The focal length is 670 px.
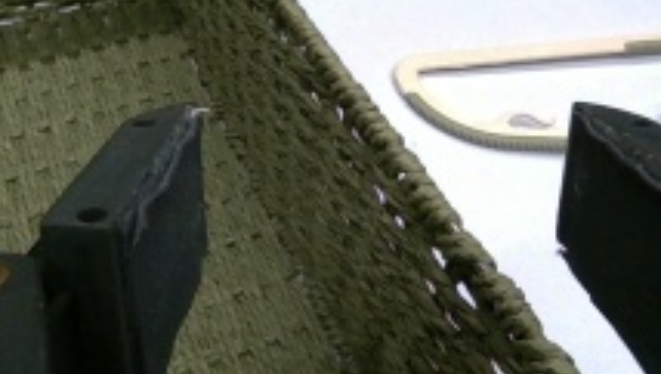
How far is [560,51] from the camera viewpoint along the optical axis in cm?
37.9

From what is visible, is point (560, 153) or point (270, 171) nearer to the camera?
point (270, 171)

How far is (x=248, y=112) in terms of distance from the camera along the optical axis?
0.915 feet

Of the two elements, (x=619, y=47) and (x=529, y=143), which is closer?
(x=529, y=143)

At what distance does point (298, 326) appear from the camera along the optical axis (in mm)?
259

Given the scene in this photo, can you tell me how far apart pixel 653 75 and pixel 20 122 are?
0.336 metres

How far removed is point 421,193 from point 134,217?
0.091 metres

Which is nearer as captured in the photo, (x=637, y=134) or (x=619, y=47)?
(x=637, y=134)

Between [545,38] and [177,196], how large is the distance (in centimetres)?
34.4

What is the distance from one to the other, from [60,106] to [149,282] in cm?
27.6

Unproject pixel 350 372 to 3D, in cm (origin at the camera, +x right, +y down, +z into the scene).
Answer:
(0.7, 6.7, 24.7)

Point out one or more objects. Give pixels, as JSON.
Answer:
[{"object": "hanger", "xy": [647, 63]}]

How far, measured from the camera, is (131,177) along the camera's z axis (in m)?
0.085

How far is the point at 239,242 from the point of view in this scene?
28.3 cm

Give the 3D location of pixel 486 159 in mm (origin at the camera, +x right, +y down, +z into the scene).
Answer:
(76, -14, 325)

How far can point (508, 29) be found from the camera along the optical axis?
15.55 inches

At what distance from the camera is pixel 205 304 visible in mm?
263

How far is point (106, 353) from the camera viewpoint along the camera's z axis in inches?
3.10
